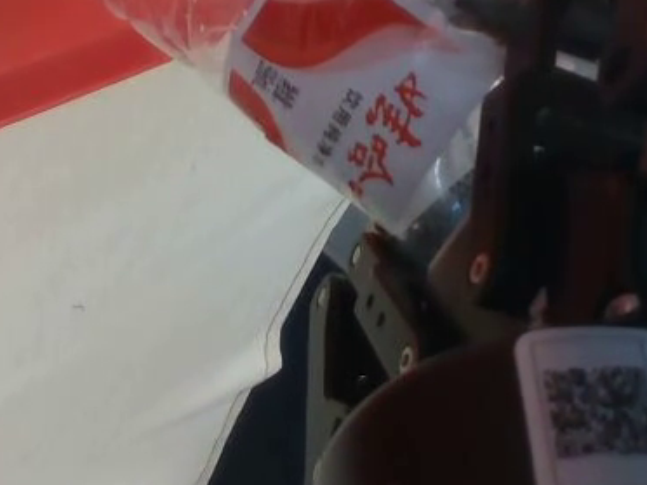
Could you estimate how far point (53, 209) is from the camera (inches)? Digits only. 17.6
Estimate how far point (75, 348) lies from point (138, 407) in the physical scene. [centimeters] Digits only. 16.2
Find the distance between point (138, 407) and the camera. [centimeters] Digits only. 71.8
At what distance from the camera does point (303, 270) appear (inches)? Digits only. 31.8
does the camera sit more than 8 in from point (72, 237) Yes.
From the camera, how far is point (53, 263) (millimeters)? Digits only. 480
